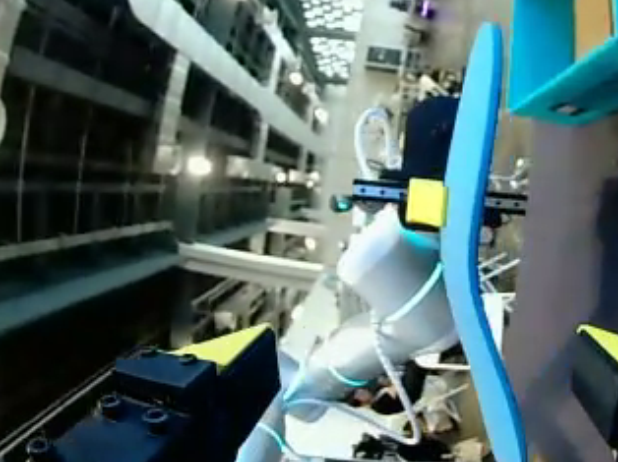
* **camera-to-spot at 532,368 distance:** 732 millimetres
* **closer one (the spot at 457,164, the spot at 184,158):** The spot at 457,164
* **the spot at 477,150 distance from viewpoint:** 170 millimetres
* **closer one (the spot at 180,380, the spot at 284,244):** The spot at 180,380
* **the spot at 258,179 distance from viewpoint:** 7840 millimetres
